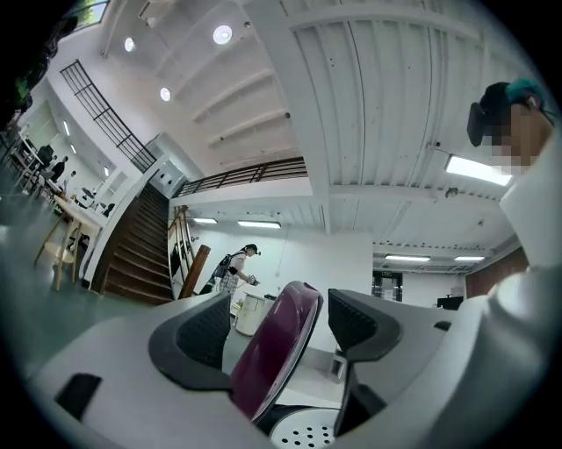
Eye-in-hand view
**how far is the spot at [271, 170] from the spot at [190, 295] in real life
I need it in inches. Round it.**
About 122 in

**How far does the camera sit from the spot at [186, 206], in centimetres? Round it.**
About 361 cm

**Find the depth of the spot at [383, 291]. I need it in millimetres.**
About 3846 mm

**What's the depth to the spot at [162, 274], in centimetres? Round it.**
About 198 cm

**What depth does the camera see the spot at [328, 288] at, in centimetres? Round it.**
About 236 cm

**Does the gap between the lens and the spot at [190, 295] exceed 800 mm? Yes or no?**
Yes

